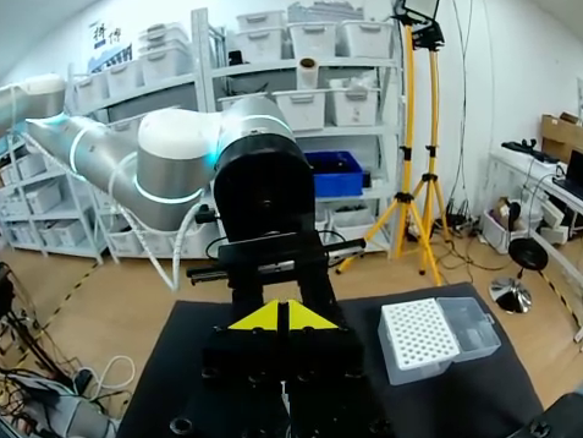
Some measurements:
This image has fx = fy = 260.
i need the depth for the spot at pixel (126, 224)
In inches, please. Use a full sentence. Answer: The range from the camera to the spot at pixel (126, 224) is 78.9 in.
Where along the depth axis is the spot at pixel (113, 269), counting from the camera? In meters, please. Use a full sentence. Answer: Looking through the camera, the spot at pixel (113, 269) is about 1.868 m away.
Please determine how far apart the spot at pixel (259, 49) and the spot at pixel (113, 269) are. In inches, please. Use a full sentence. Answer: A string stretched from the spot at pixel (259, 49) to the spot at pixel (113, 269) would measure 83.2 in.
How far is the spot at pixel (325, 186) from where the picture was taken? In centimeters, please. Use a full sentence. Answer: From the viewpoint of this photo, the spot at pixel (325, 186) is 151.8 cm away.
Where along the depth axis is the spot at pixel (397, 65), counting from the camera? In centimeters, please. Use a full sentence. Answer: The z-distance from the camera to the spot at pixel (397, 65) is 122.0 cm.
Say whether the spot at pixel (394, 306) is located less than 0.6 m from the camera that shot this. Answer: Yes
